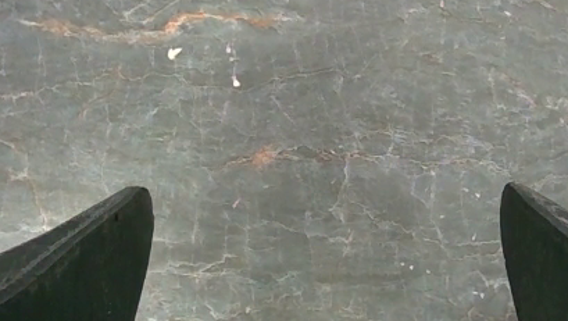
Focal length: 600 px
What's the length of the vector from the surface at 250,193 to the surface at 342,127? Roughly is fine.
8cm or so.
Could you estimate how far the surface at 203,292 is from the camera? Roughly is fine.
41cm.
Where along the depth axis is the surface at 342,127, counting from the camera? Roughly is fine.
About 44cm from the camera.
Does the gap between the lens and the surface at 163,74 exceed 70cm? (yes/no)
No.
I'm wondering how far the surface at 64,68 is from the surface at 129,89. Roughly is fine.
Just about 4cm.
